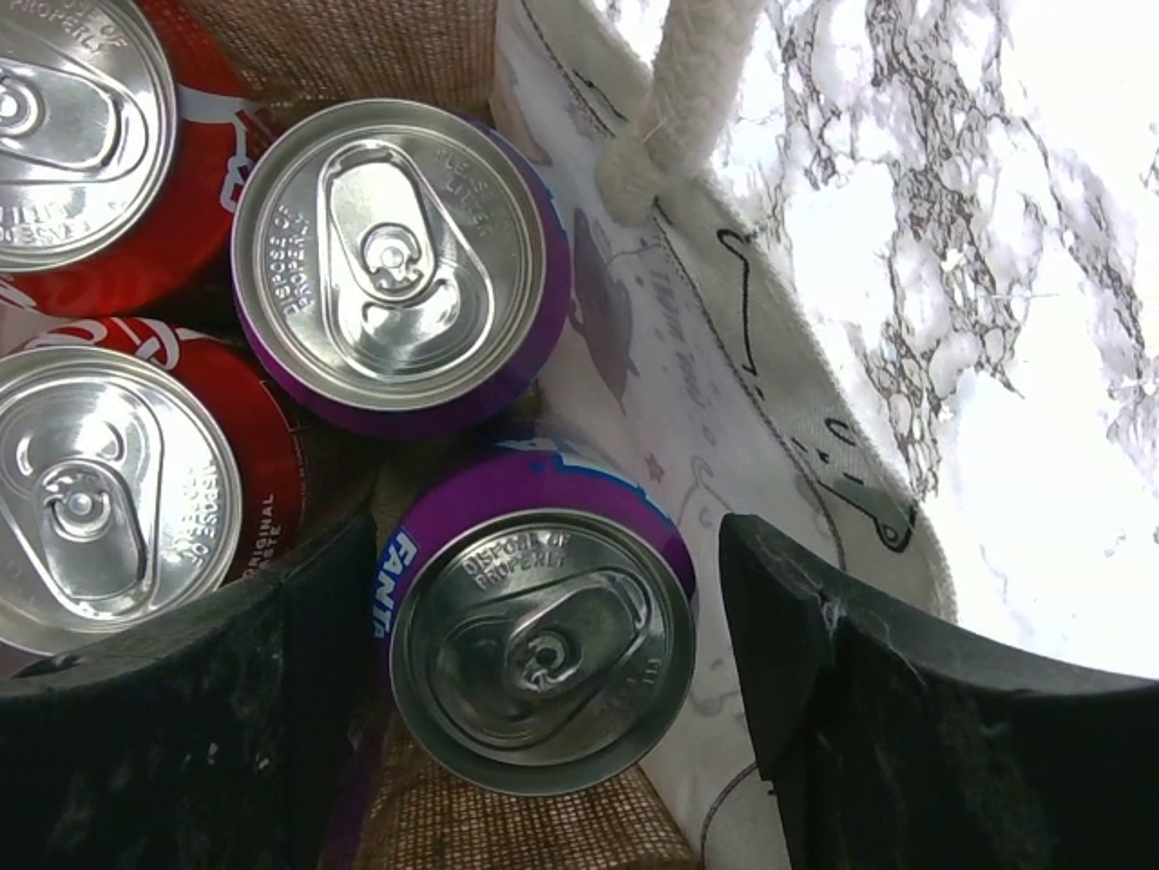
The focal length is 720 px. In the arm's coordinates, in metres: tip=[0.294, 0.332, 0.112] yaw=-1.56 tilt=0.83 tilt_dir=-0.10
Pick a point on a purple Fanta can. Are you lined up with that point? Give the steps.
Purple Fanta can: pixel (536, 584)
Spot straight below the gripper: (550, 525)
Offset right in the image ≈ -0.006 m
Offset up in the image ≈ -0.004 m
Image right, in the arm's axes = (cos(yaw), sin(yaw)) = (cos(-1.56), sin(-1.56)) = (0.011, -1.000)
Image up, in the arm's axes = (-sin(yaw), cos(yaw)) = (1.000, 0.011)
Move = offset right · image right + offset up · image up = -0.006 · (0.011, -1.000) + (-0.004) · (1.000, 0.011) = (-0.004, 0.006) m
New position = tip + move = (0.294, 0.332) + (-0.004, 0.006) = (0.290, 0.338) m
Length of the move = √((-0.004)² + 0.006²) = 0.007 m
Lined up (within 0.02 m)? 0.007 < 0.02, so yes
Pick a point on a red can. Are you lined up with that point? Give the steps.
Red can: pixel (118, 189)
Spot straight below the gripper: (550, 525)
Offset right in the image ≈ -0.074 m
Offset up in the image ≈ 0.062 m
Image right, in the arm's axes = (cos(yaw), sin(yaw)) = (cos(-1.56), sin(-1.56)) = (0.011, -1.000)
Image up, in the arm's axes = (-sin(yaw), cos(yaw)) = (1.000, 0.011)
Move = offset right · image right + offset up · image up = -0.074 · (0.011, -1.000) + 0.062 · (1.000, 0.011) = (0.061, 0.075) m
New position = tip + move = (0.294, 0.332) + (0.061, 0.075) = (0.355, 0.407) m
Length of the move = √(0.061² + 0.075²) = 0.097 m
Lined up (within 0.02 m)? 0.097 ≥ 0.02, so no
